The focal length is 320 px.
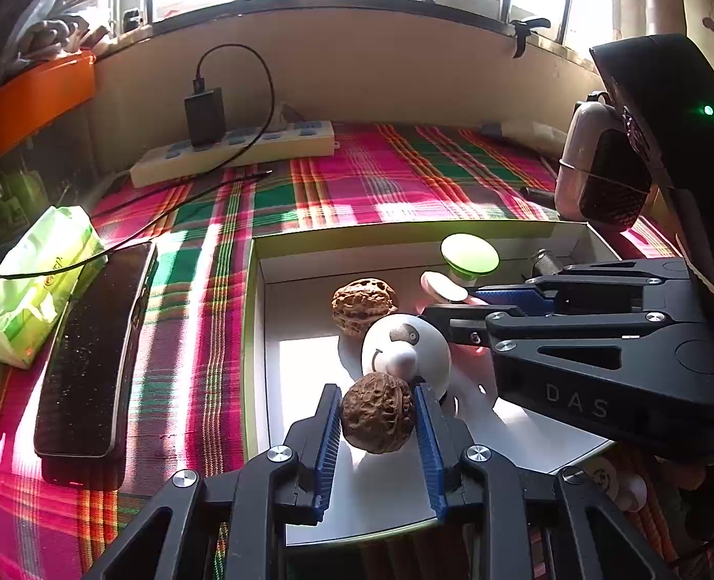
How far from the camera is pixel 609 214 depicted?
24.4 centimetres

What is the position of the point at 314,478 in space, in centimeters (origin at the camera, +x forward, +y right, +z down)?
(6.9, -1.1, 4.7)

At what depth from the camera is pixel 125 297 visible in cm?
16.7

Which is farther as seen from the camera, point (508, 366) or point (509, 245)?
point (509, 245)

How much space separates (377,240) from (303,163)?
0.194 m

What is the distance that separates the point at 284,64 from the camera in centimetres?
36.8

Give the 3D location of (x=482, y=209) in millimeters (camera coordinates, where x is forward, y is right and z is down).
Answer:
(269, 114, -75)

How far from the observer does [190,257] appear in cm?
21.1

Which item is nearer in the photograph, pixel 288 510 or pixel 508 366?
pixel 288 510

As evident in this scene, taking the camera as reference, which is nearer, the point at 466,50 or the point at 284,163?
the point at 284,163

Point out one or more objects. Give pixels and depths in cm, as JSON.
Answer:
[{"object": "walnut", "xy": [376, 412], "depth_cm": 10.2}, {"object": "panda toy", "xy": [406, 351], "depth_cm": 12.7}]

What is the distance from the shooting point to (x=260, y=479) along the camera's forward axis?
6.5cm

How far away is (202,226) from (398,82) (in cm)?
37.8

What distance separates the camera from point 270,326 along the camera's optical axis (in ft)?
0.545

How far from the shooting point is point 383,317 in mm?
151

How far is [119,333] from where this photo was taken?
0.481ft

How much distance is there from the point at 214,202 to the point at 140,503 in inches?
9.92

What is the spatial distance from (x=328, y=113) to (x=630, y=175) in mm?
416
